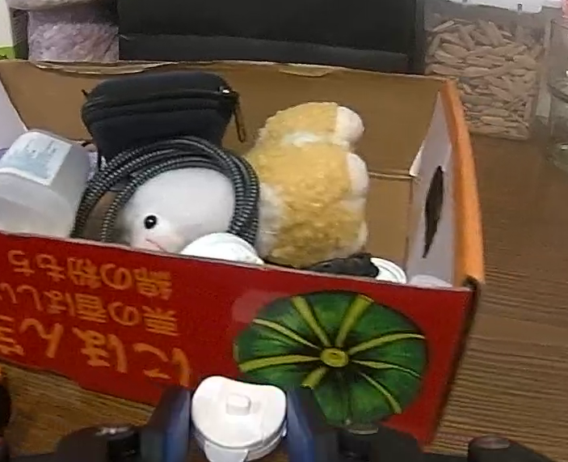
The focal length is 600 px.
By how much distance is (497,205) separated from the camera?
0.370 metres

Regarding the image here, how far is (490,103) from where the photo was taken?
46.4 centimetres

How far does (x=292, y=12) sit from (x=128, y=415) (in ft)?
1.195

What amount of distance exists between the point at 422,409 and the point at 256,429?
66 mm

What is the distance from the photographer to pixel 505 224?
345 mm

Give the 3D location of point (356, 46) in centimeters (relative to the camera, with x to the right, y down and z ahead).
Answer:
(5.9, -14.8, 46.5)

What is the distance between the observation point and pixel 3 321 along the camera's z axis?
0.674 feet

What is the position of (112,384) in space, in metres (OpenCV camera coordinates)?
(-0.062, 0.056, 0.209)

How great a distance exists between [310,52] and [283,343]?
349 mm

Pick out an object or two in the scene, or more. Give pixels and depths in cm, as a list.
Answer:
- white plush [173, 210]: 27.0 cm

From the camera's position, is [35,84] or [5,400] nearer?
[5,400]

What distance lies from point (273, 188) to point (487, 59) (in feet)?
0.898

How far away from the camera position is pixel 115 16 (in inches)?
21.81

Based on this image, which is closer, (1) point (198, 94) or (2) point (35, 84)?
(1) point (198, 94)

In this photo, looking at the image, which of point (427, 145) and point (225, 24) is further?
point (225, 24)

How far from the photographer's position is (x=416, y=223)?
31.5 centimetres

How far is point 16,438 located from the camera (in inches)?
7.62

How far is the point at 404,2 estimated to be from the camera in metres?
0.434
